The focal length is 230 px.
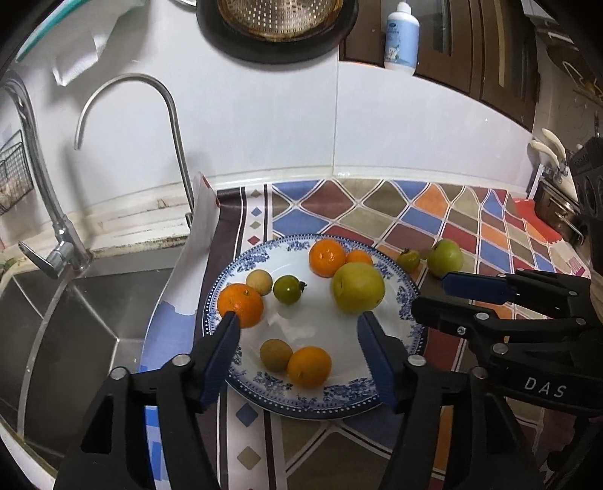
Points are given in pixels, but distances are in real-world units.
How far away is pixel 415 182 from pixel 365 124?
0.149m

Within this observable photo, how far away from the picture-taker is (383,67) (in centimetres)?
30.6

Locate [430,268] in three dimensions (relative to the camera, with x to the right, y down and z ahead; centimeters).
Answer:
(16.4, 1.5, 25.5)

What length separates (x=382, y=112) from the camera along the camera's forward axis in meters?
0.323

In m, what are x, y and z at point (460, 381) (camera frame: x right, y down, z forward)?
(0.059, 0.046, 0.060)

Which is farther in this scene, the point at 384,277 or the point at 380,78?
the point at 380,78

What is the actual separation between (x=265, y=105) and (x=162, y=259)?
0.285 metres

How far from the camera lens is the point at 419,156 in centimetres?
38.6

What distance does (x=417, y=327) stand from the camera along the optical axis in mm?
193

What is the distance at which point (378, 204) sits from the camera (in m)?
0.392

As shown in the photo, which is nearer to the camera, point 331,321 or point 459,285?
point 459,285

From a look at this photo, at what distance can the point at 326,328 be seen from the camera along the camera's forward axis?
210mm

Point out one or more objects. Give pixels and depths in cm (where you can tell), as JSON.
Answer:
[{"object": "blue-patterned plate", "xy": [399, 290], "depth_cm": 23.4}, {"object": "colander", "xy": [277, 22]}, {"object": "green apple", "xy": [445, 257], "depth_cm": 23.7}, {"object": "orange", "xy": [309, 366], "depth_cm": 15.0}, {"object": "steel sink", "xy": [71, 323]}, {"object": "big yellow-green fruit", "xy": [358, 287], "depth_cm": 19.6}]

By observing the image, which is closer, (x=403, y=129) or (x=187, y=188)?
(x=187, y=188)

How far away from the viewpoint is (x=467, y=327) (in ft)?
0.280

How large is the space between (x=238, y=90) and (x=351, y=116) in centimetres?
18.5

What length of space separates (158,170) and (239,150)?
14.6cm

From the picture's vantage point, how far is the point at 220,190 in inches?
13.78
